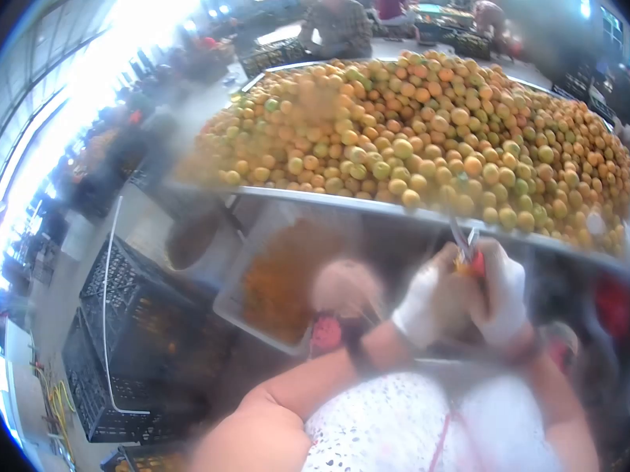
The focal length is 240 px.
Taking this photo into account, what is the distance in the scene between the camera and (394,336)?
0.816ft

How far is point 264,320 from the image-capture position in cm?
79.2

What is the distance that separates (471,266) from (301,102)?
0.772m

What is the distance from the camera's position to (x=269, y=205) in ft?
3.263

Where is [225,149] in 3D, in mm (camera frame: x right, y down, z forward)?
(-328, -315, 802)

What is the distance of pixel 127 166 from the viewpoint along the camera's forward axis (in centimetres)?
231.3

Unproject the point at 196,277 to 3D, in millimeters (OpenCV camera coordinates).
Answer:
(-446, 154, 825)

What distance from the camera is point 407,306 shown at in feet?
0.821

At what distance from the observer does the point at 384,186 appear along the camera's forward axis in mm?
590

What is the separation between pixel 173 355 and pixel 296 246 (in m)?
0.673

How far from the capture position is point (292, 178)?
0.703m

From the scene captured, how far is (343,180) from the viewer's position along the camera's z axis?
628 millimetres

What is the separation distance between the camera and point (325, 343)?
1.420ft

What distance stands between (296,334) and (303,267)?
243 millimetres

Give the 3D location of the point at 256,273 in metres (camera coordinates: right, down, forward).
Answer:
(-0.215, 0.134, 0.858)
